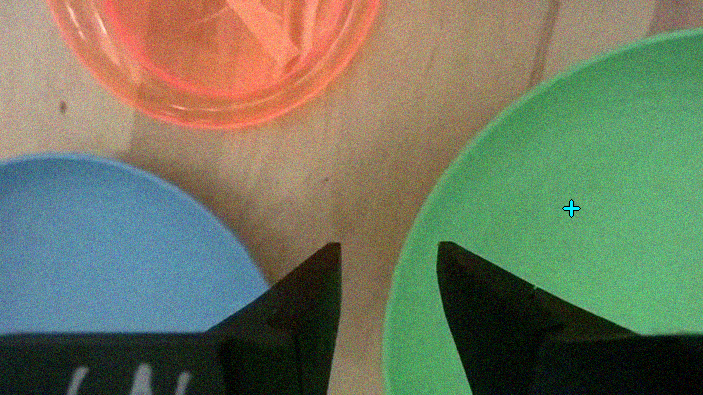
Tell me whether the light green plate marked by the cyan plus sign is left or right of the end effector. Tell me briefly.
Looks like right.
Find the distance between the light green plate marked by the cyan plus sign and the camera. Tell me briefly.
Looks like 17.0 centimeters.
